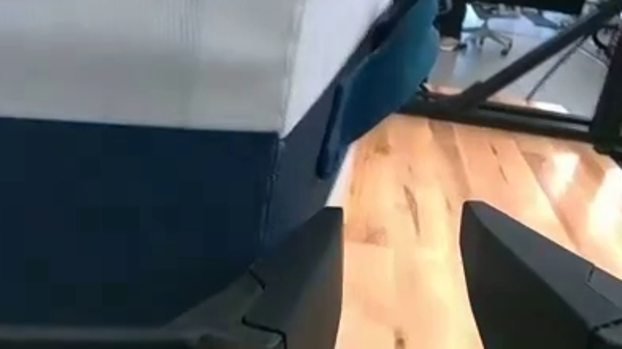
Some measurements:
(1) What's farther from the viewpoint: the spot at pixel (519, 157) or the spot at pixel (418, 226)?
Solution: the spot at pixel (519, 157)
(2) Between the spot at pixel (500, 100) and the spot at pixel (364, 172), which is nearer the lens?
Solution: the spot at pixel (364, 172)
(3) In this image, which is closer: the spot at pixel (598, 197) or the spot at pixel (140, 343)?
Solution: the spot at pixel (140, 343)
(4) How far away from the viewer does the spot at pixel (495, 235) sit?
Solution: 8.6 cm
(5) In the actual world, the spot at pixel (140, 343) is how far from the spot at pixel (495, 235)?
Solution: 6.5 cm
